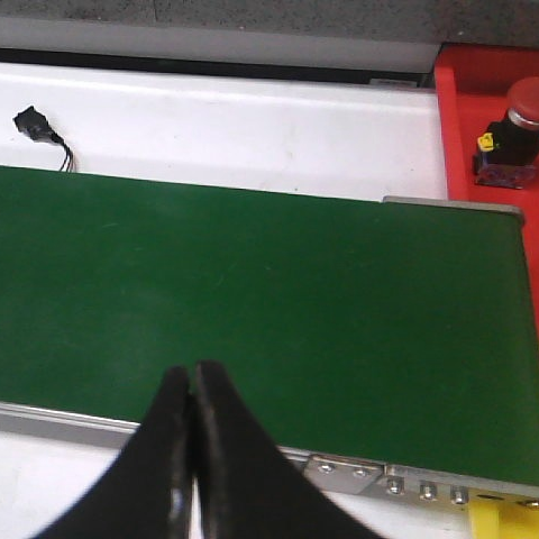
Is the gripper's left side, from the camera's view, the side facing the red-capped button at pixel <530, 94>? no
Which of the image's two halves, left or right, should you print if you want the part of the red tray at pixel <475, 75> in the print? right
